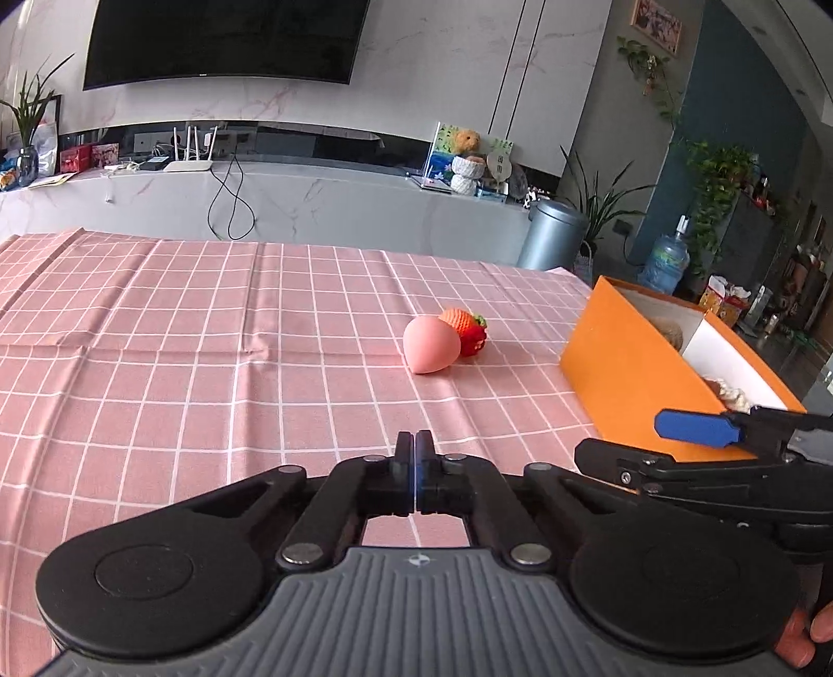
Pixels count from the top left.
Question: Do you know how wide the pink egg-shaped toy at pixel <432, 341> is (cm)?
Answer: 5.1 cm

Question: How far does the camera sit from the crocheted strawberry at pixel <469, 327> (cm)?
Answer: 37.9 cm

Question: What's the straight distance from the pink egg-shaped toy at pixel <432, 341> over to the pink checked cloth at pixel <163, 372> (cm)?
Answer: 23.6 cm

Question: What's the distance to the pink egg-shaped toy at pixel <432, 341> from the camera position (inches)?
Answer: 13.3 in

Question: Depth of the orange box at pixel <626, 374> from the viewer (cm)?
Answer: 31.4 cm

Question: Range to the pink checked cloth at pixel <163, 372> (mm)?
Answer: 276 mm

